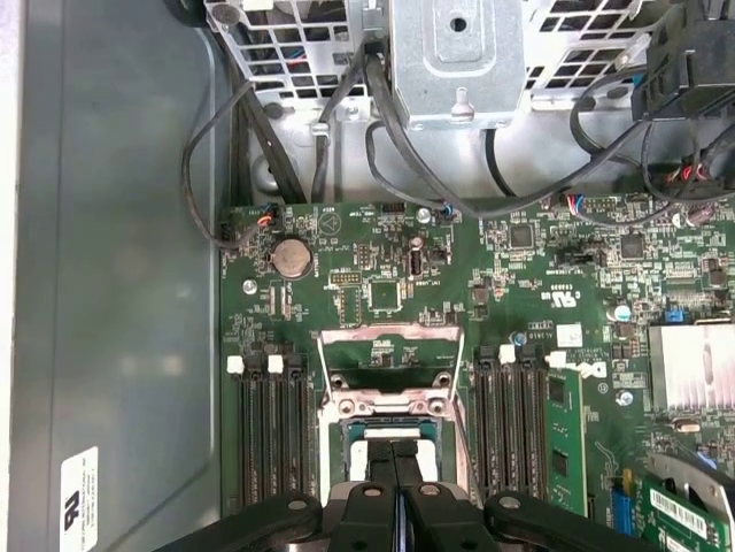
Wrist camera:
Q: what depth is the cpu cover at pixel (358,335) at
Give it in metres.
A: 0.238 m
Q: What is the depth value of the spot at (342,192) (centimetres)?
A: 26.3 cm
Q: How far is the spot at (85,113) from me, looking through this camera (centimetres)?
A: 13.9 cm
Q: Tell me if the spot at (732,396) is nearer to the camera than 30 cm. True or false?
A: true
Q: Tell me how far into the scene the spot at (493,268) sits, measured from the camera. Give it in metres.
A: 0.242 m
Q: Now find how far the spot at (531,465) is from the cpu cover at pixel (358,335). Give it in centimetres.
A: 11.0 cm
